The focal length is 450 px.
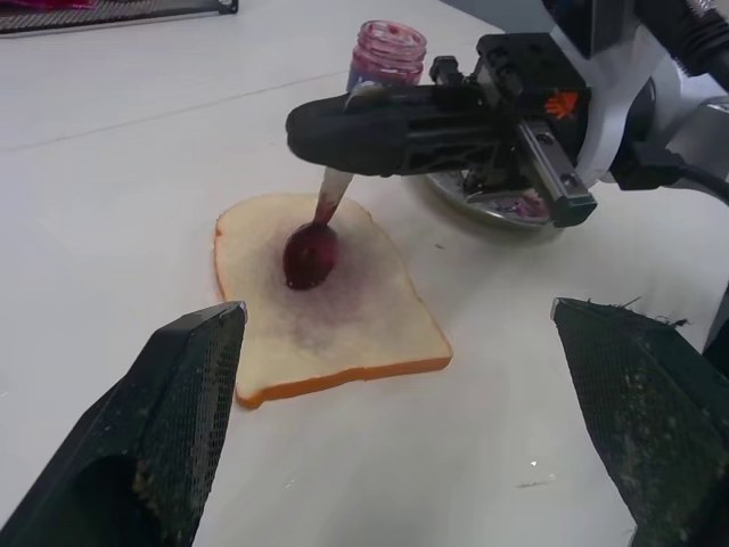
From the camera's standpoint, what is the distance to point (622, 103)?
149 millimetres

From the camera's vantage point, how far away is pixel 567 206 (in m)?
0.14

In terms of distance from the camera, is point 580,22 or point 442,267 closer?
point 580,22

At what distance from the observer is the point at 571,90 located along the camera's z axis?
0.15 meters

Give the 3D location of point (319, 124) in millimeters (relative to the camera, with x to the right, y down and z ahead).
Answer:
(-16, -53, 158)

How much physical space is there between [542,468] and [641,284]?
0.18m

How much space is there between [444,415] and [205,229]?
167 millimetres

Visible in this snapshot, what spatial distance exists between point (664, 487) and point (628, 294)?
0.28 metres

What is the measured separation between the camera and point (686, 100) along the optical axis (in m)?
0.17

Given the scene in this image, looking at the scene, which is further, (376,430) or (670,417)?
(376,430)

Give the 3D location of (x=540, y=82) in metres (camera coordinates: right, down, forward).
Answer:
(0.059, -0.065, 0.151)

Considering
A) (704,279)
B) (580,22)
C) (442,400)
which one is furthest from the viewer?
(704,279)

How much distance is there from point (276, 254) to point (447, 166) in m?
0.11

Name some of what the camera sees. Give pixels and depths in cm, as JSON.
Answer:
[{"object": "bread slice", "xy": [330, 303], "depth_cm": 23.2}, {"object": "spoon", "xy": [317, 234], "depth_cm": 22.6}]

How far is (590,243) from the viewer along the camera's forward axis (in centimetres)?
34.0

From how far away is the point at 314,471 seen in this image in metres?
0.18

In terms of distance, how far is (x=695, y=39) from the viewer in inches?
4.37

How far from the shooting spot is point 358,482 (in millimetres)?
182
